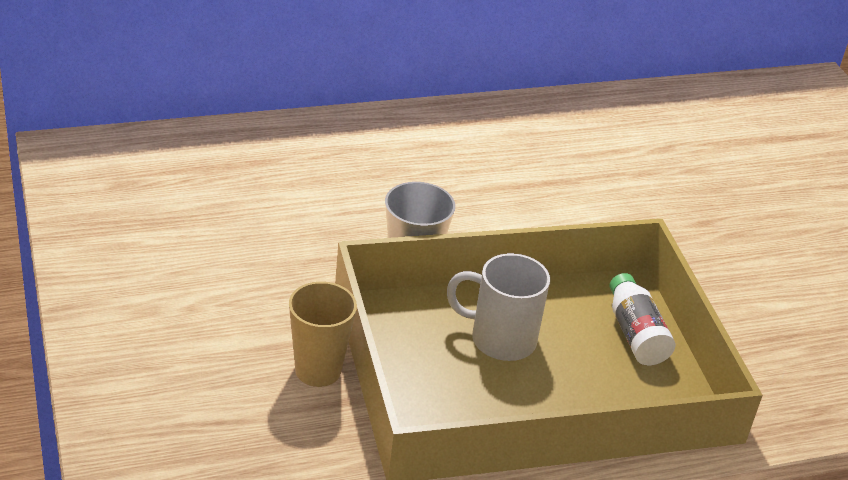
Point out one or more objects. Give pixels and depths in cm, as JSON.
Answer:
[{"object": "mug", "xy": [502, 313], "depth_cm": 154.1}]

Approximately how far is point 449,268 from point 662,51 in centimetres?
60.3

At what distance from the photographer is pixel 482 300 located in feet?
5.107

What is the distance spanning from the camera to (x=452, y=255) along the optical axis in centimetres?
164.8

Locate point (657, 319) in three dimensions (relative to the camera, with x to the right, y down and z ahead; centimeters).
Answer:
(26.6, 9.0, 159.2)

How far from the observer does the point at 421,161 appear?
186.8 cm

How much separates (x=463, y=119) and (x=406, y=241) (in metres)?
0.386

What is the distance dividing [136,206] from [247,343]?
0.280m

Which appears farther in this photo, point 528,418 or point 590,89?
point 590,89

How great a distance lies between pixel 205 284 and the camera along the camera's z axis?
1637 millimetres

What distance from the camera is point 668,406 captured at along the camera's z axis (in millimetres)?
1453

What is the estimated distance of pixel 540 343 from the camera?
1611 mm

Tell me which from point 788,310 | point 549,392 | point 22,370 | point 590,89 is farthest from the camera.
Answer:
point 22,370

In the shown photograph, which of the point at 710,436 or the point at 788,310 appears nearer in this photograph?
the point at 710,436

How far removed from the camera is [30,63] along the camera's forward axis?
5.814 feet

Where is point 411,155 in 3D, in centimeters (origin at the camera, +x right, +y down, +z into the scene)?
(-1.7, -11.3, 187.6)

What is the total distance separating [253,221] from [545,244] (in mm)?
363

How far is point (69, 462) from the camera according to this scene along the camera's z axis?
4.626 ft
